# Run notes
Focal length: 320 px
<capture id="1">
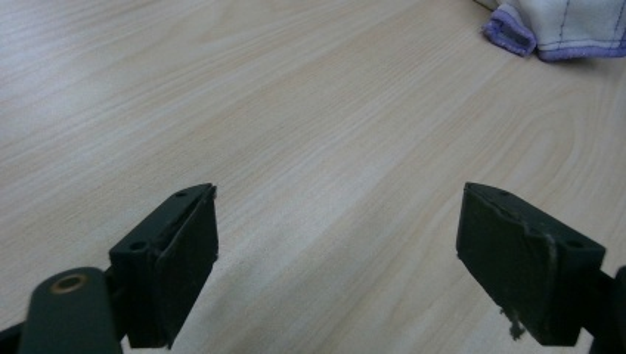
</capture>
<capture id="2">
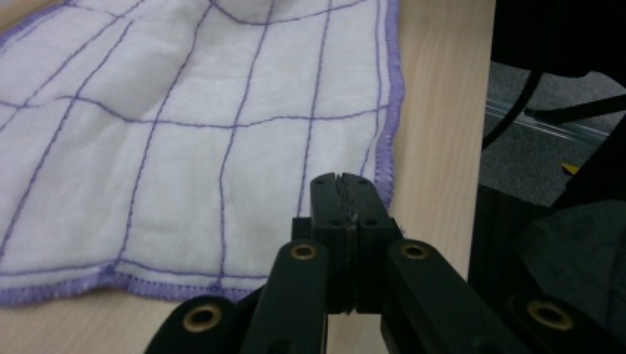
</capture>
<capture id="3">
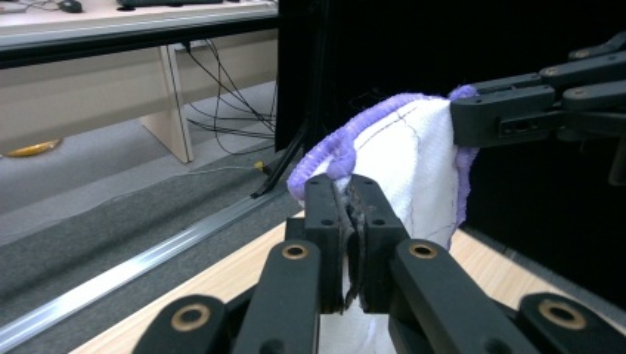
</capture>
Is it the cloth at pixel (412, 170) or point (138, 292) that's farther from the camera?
The more distant is point (138, 292).

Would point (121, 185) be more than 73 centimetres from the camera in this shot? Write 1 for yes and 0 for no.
1

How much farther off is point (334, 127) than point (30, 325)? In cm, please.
55.1 centimetres behind.

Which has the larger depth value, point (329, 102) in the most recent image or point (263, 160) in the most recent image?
Point (263, 160) in the most recent image is more distant.

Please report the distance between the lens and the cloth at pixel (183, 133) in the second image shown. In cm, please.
Around 17.4 centimetres.

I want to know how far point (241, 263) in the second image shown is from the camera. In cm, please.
The depth is 13.8 centimetres.

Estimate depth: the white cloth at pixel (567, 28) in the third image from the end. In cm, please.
The white cloth at pixel (567, 28) in the third image from the end sits about 21.3 centimetres away.

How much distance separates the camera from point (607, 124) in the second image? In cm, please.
124.0 centimetres or so.

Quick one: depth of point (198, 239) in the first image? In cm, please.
I'd say 7.7 centimetres.

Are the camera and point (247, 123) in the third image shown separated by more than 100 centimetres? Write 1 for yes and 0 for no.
1

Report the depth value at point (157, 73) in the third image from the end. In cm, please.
I'd estimate 17.1 centimetres.

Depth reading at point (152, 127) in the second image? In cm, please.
17.4 centimetres, roughly.

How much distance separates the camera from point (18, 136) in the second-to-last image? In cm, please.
16.1 centimetres from the camera.

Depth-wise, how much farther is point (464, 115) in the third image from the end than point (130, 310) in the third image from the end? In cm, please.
It's 12.4 centimetres farther away.

